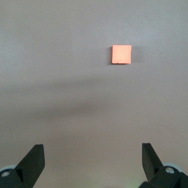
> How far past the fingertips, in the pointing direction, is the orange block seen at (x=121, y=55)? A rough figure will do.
42 centimetres
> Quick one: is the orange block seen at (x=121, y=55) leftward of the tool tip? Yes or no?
No
